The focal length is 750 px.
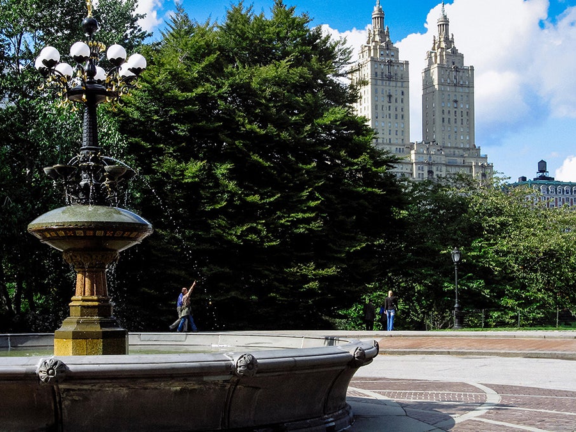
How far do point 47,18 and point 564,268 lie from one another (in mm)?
26859

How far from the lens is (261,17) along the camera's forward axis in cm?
3447

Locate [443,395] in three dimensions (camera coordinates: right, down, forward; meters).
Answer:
(2.20, 2.55, 10.60)

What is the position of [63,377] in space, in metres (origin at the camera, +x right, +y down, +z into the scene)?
(-1.74, 1.25, 5.81)

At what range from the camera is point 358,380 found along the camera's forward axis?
12.9 meters

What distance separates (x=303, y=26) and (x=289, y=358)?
3094 centimetres

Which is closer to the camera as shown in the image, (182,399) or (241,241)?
(182,399)

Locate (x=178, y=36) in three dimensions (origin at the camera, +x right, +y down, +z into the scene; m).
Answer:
(-4.89, -7.98, 33.33)

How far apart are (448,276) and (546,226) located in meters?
7.03

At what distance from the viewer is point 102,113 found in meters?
28.9

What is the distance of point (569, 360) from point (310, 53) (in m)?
21.5

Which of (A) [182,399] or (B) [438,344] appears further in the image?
(B) [438,344]

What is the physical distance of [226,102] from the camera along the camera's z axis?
32.1 metres

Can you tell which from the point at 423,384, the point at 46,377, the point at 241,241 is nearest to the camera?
the point at 46,377

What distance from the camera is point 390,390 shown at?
11480 millimetres

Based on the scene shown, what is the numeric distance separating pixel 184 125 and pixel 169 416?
25033mm

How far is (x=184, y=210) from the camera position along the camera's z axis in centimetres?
3001

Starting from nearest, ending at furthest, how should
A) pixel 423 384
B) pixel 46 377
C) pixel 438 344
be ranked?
pixel 46 377, pixel 423 384, pixel 438 344

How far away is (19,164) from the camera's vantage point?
28.7 metres

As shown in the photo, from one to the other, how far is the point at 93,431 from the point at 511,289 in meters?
33.1

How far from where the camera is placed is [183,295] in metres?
23.0

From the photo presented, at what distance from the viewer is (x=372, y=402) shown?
9786mm

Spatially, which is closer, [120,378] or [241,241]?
[120,378]
